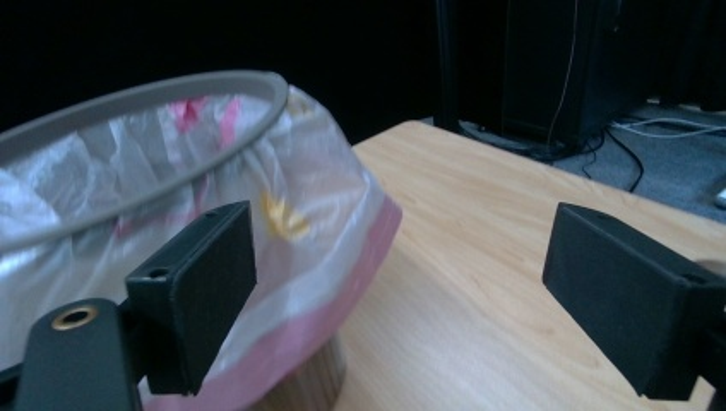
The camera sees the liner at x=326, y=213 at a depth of 190mm.
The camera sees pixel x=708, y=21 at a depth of 1590mm.
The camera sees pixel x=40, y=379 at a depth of 48mm.
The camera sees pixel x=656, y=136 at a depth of 1663mm.
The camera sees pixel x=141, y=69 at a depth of 1050mm.
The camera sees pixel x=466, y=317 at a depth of 370mm.
